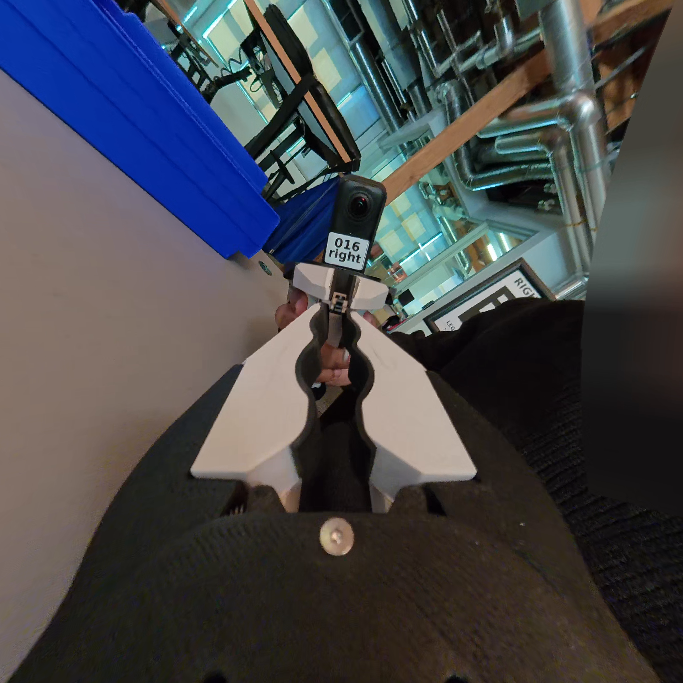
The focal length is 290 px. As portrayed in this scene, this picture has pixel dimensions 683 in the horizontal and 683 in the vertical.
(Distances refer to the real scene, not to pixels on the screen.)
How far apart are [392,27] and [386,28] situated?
0.075 metres

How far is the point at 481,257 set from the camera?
14.395 ft

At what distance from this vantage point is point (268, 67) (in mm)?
1449

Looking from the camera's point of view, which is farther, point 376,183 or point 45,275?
point 376,183

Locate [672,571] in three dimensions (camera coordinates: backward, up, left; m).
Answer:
(-0.138, -0.111, -0.159)

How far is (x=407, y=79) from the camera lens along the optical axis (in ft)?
13.450

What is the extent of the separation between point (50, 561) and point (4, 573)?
0.012 metres

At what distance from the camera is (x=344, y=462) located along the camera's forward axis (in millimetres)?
252

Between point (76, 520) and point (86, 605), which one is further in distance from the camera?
point (76, 520)

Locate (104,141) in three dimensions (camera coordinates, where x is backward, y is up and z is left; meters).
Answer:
(-0.301, 0.210, 0.249)

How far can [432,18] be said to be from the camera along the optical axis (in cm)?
331.2

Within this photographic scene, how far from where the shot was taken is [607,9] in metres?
2.009

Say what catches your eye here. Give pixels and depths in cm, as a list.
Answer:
- blue bin [129,122]: 29.3 cm

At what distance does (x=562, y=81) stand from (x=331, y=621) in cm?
313.6

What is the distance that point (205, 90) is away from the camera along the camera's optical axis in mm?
2687

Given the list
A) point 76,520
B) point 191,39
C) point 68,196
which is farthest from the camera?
point 191,39

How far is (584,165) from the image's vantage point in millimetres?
2078

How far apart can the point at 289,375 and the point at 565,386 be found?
0.233m
